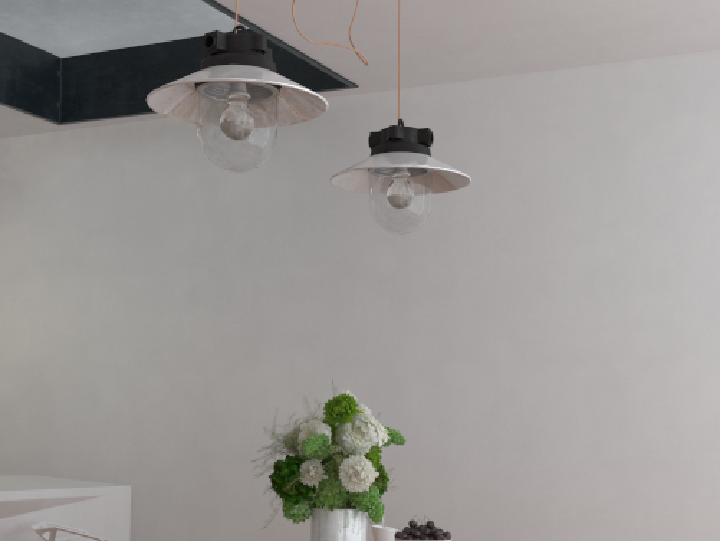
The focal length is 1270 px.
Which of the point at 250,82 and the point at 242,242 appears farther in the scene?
the point at 242,242

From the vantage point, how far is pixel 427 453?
5.05 meters

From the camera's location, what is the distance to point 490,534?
16.1 feet

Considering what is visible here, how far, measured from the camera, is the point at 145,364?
569cm

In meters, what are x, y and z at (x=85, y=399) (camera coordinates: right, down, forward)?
(-1.26, 0.59, 5.81)

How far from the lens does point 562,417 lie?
4.84m

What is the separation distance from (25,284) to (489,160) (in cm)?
236

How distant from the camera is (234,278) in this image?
18.2ft

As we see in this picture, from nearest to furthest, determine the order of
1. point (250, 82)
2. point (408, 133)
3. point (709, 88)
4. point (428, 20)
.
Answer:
point (250, 82) < point (408, 133) < point (428, 20) < point (709, 88)

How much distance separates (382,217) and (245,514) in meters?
2.42

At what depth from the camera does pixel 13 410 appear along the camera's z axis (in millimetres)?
5985

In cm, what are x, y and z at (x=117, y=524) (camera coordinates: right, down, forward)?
(-96, 100, 495)

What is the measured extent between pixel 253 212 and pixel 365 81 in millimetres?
777

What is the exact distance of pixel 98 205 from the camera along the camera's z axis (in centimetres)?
591

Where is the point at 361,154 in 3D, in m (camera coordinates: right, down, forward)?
(0.00, -0.48, 5.35)

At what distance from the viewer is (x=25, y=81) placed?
569 cm

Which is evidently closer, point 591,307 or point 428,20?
point 428,20

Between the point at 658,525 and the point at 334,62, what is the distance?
2123 millimetres

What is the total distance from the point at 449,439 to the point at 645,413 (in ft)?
2.57

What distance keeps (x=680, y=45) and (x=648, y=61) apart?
173 millimetres

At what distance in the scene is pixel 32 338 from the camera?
5.99m

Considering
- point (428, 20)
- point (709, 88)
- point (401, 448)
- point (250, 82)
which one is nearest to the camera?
point (250, 82)

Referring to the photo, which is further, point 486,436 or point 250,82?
point 486,436
